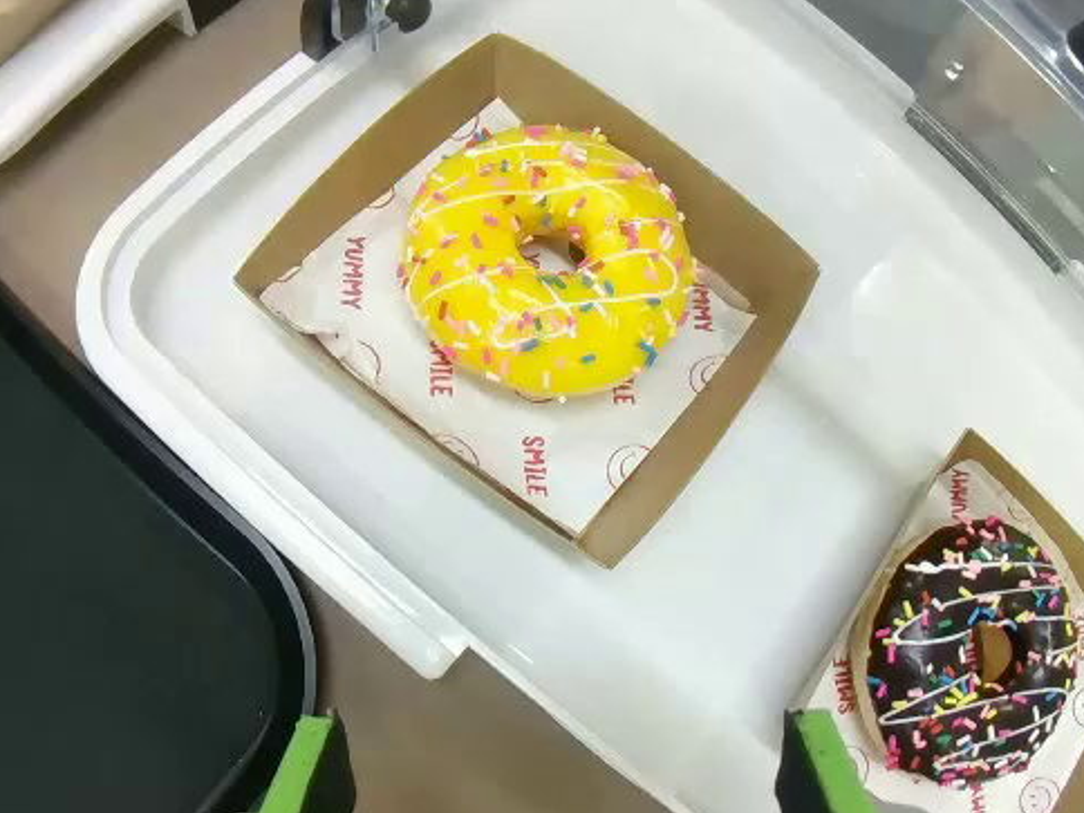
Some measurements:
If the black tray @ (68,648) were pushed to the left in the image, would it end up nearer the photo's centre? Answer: no
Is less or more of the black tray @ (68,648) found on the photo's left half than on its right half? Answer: more
